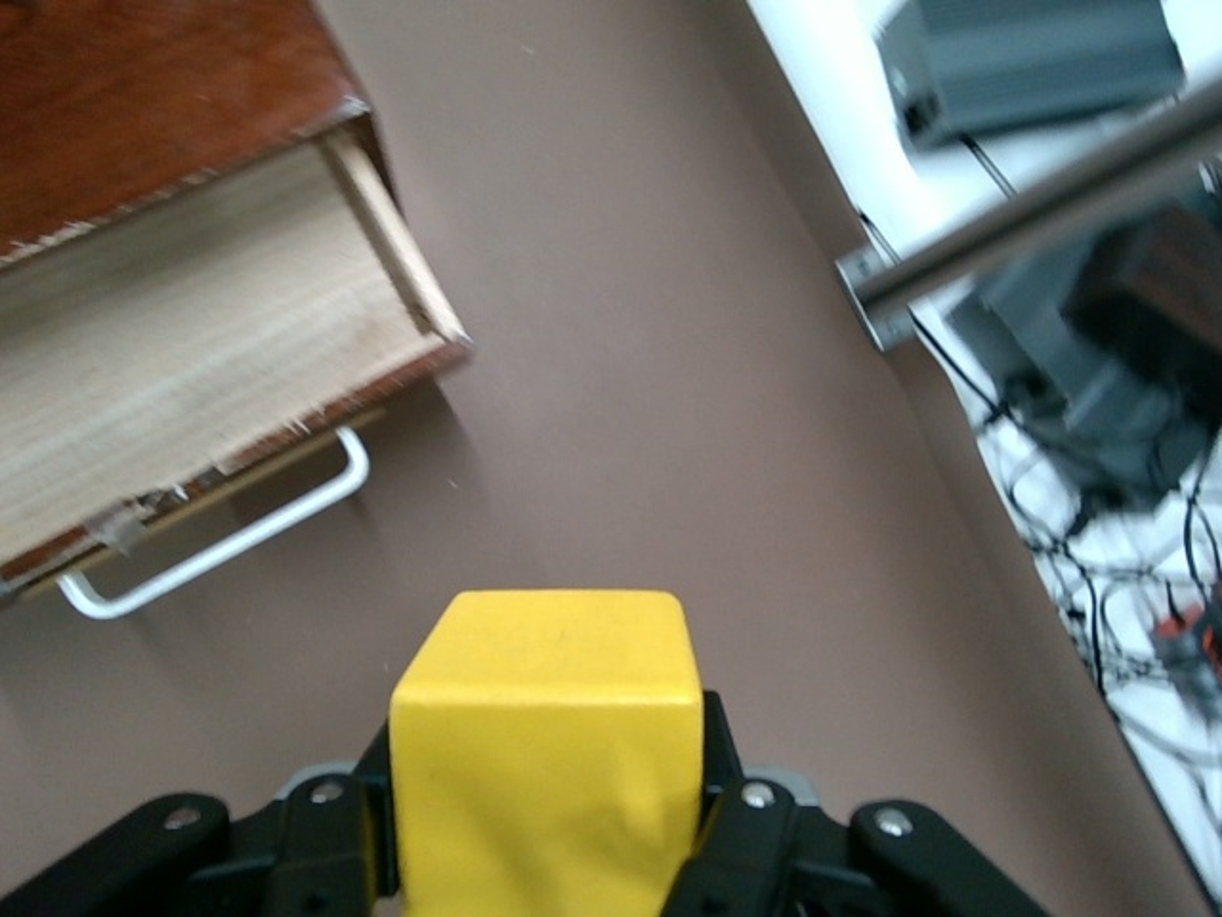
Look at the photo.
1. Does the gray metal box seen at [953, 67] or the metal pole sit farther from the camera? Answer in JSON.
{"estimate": "gray metal box"}
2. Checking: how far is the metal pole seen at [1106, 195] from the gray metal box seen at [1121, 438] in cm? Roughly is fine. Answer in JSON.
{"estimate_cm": 27}
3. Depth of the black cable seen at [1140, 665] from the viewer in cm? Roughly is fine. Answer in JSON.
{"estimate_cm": 64}
